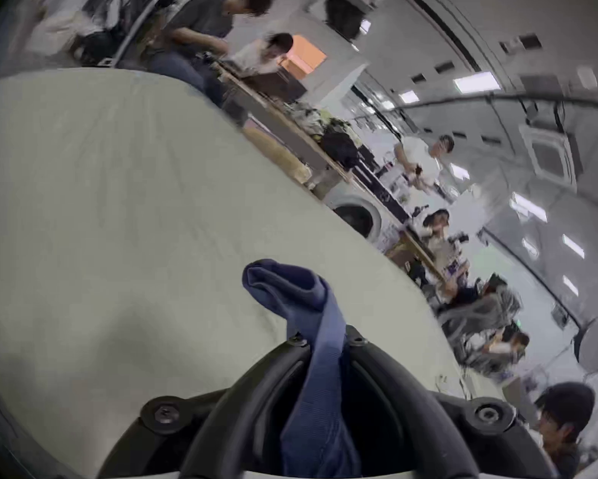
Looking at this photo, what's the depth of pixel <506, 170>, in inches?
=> The distance between the lens and pixel <506, 170> is 174.2 inches.
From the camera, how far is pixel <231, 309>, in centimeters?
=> The estimated depth of pixel <231, 309> from the camera is 30.6 centimeters.
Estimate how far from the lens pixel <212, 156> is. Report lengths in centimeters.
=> The depth of pixel <212, 156> is 57.5 centimeters.
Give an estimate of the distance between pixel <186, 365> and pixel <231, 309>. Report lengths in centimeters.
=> Measured in 3D, the distance from pixel <186, 365> to pixel <231, 309> is 11.4 centimeters.
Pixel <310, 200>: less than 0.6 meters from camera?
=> No.
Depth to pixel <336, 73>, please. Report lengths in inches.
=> In camera coordinates, pixel <336, 73> has a depth of 184.1 inches.
